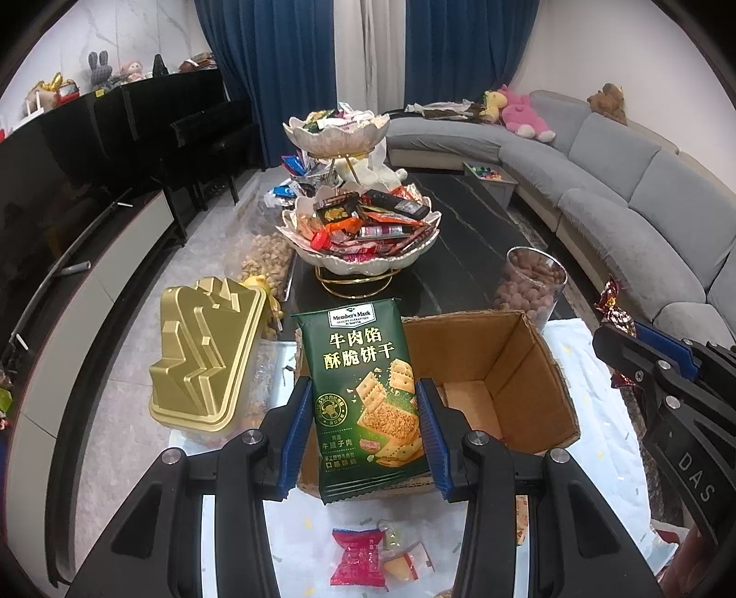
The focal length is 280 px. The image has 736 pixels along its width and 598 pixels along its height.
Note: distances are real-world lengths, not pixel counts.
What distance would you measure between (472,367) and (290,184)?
1.897 ft

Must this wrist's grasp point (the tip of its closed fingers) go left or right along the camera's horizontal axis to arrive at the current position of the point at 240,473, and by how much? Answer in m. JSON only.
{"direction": "left", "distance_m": 0.032}

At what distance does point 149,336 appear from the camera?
990 mm

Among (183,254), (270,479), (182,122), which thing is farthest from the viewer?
(183,254)

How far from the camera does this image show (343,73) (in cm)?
168.9

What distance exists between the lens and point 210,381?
25.1 cm

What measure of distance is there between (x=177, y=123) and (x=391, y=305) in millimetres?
1647

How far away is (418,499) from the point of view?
27.7 centimetres

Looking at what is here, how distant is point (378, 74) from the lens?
1.760m

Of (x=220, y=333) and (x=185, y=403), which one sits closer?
(x=185, y=403)

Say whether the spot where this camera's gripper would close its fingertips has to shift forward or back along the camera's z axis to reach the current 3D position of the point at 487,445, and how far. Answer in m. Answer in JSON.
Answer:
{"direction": "back", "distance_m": 0.058}

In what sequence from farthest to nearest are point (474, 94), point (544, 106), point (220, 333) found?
point (474, 94) → point (544, 106) → point (220, 333)

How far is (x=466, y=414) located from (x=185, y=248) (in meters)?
1.713

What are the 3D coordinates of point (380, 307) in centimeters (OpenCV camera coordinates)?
(0.7, -0.2, 13.1)

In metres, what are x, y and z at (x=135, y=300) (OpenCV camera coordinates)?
(-1.172, -0.062, 1.100)

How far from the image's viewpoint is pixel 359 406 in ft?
0.367

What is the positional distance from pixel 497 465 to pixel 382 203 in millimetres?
519

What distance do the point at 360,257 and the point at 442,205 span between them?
0.441 m

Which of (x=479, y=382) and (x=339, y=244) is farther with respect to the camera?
(x=339, y=244)

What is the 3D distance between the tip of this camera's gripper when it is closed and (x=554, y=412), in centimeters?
20.9

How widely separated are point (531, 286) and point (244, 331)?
366mm

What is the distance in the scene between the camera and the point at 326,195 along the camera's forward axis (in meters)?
0.558

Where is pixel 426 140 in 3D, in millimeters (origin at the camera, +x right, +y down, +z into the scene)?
(387, -1081, 1516)

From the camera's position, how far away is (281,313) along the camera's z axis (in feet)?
1.555

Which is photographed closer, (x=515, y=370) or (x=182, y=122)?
(x=515, y=370)

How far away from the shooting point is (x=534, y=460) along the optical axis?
67 millimetres

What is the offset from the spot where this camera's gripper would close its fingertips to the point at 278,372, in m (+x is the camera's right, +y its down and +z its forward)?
(-0.128, 0.055, 0.270)
